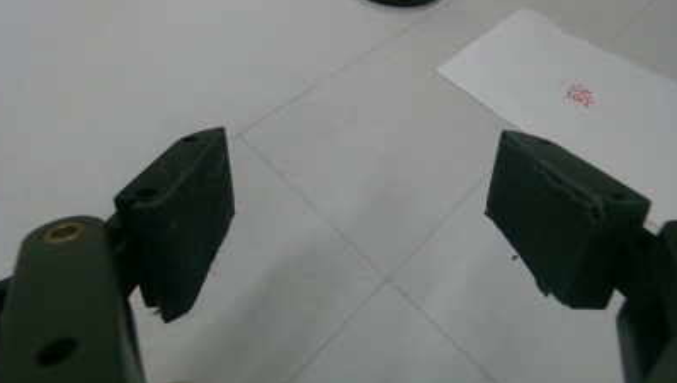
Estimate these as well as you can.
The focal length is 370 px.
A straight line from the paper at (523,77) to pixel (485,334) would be 14.5 cm long.
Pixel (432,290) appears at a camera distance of 13.9 cm.
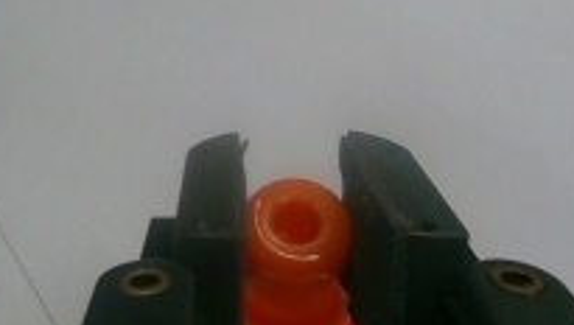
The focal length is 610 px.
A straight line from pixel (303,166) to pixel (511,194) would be 6.2 cm long.
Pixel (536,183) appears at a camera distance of 18.9 cm.
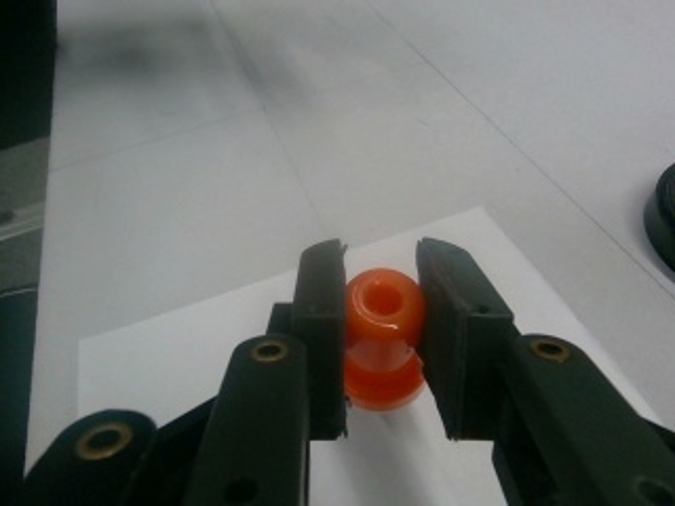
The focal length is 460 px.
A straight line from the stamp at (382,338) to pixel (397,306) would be 0.7 cm long.
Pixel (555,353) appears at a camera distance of 6.7 cm.
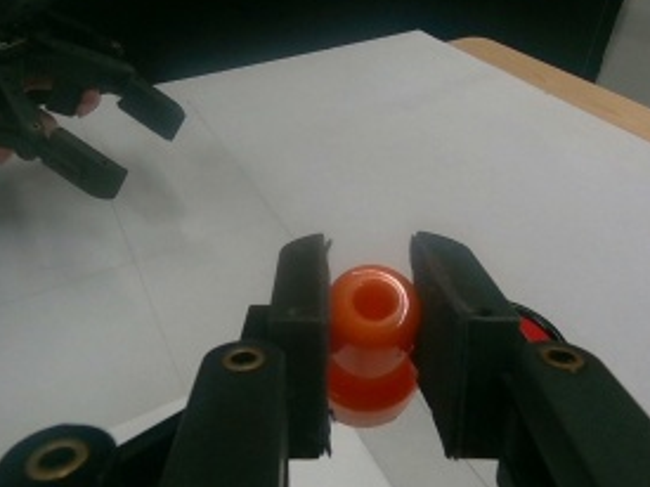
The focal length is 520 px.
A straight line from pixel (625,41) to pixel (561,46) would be 54.2 cm long.
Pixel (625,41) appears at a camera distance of 147.9 cm.
